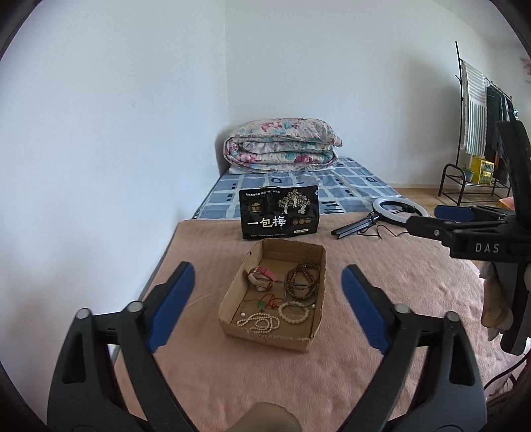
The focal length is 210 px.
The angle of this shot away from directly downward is 62 degrees.
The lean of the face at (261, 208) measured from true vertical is 16 degrees.
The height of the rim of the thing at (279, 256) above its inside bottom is 5.5 centimeters.
